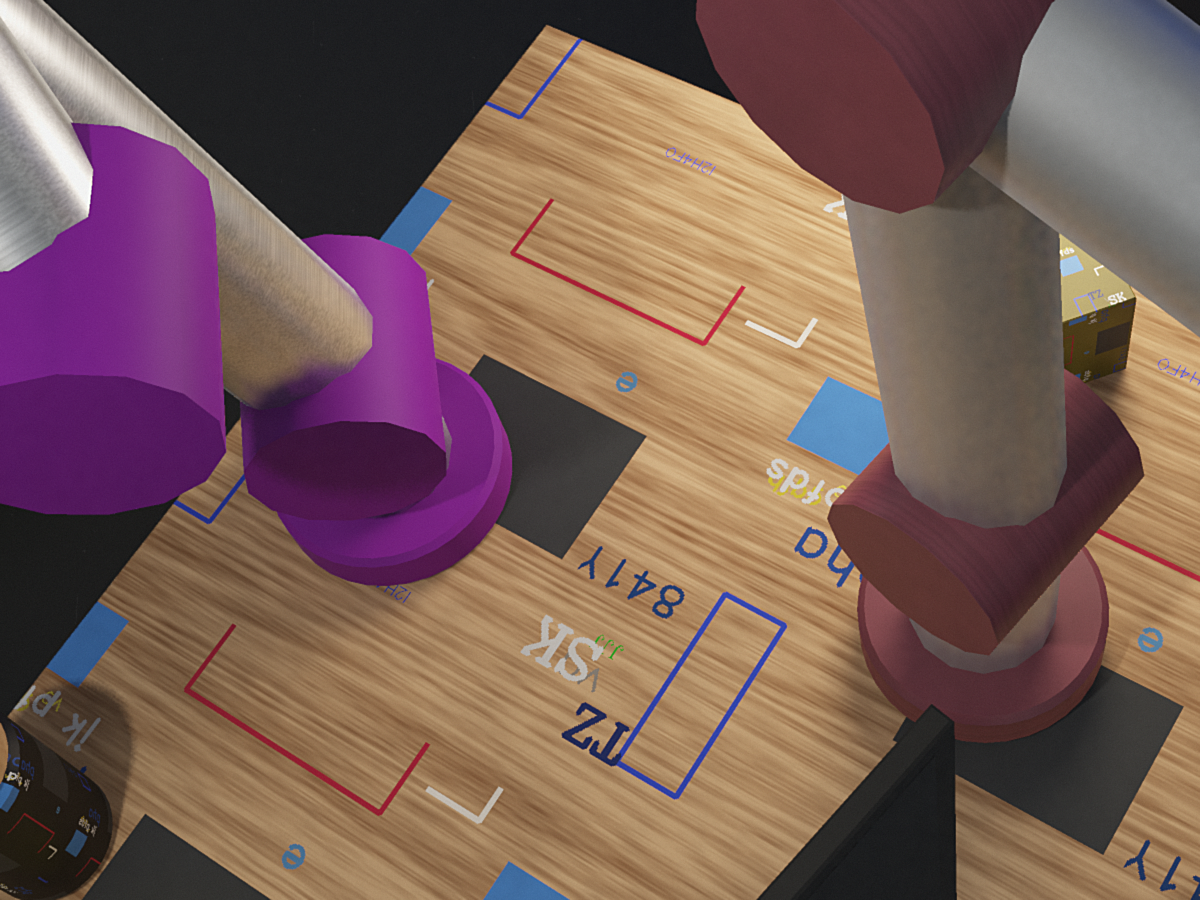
> what is distance of the surface at (78, 737) to the camera
42.7 inches
> Distance from camera: which is greater, the surface at (232, 412) or the surface at (181, 393)?
the surface at (232, 412)
> The surface at (773, 309) or the surface at (1038, 646), which one's closer?
the surface at (1038, 646)
> Estimate depth: the surface at (631, 733).
40.4 inches
> Determine whether the surface at (982, 705) is positioned at a distance of less than 27 inches from the camera.
nope
> How far is the surface at (982, 705) located from the surface at (181, 393)?
18.6 inches
